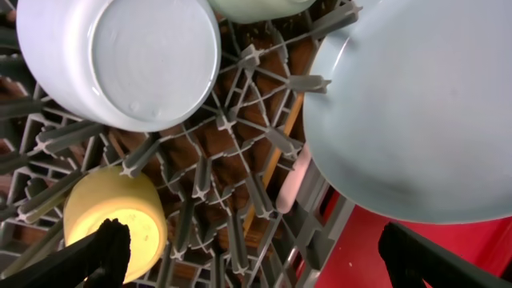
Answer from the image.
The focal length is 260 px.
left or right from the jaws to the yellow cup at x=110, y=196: left
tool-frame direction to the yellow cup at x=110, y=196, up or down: down
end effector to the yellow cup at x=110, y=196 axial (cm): 6.0
